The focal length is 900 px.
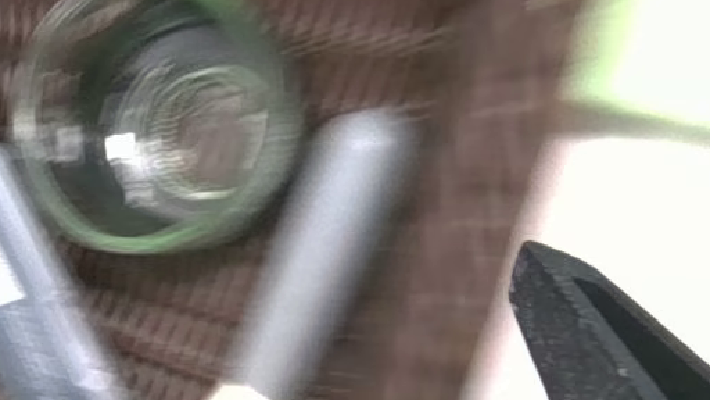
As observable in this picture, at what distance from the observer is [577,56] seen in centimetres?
17.5

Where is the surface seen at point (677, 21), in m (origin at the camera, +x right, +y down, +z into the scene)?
(0.082, -0.046, 0.266)

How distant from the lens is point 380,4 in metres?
0.277

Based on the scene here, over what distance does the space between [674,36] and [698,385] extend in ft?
0.597

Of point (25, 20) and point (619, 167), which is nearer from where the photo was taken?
point (619, 167)

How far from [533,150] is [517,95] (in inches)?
0.41

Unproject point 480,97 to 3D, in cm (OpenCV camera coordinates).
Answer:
(2.2, -1.8, 17.7)

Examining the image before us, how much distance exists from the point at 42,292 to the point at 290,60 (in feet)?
0.340

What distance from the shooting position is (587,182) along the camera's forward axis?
0.890 feet

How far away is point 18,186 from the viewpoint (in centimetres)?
24.8

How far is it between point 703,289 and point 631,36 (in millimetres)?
70

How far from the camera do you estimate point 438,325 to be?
176mm

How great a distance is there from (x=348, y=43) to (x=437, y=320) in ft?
0.409

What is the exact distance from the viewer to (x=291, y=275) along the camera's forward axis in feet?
0.836

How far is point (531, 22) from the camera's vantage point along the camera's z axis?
0.578ft

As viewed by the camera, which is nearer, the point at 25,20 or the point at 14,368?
the point at 14,368

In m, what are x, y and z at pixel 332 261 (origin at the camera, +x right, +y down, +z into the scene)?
(-0.007, 0.017, 0.253)

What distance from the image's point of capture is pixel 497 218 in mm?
175

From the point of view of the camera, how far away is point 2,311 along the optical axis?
0.248 meters

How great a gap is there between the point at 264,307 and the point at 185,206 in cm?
3.8
